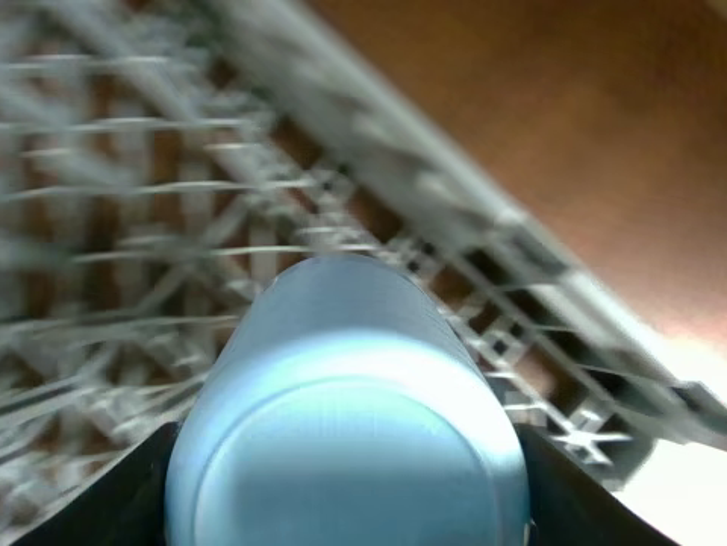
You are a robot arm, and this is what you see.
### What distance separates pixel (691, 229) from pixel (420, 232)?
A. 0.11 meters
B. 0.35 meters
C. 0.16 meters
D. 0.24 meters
C

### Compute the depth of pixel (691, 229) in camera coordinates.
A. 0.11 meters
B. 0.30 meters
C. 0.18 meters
B

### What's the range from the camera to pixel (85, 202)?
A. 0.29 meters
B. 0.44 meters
A

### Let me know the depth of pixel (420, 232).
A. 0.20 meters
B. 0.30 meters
B

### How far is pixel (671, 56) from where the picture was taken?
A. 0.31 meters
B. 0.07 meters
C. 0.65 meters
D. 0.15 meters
A

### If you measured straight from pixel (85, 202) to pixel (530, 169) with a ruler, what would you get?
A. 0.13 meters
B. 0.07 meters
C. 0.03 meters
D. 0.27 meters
D

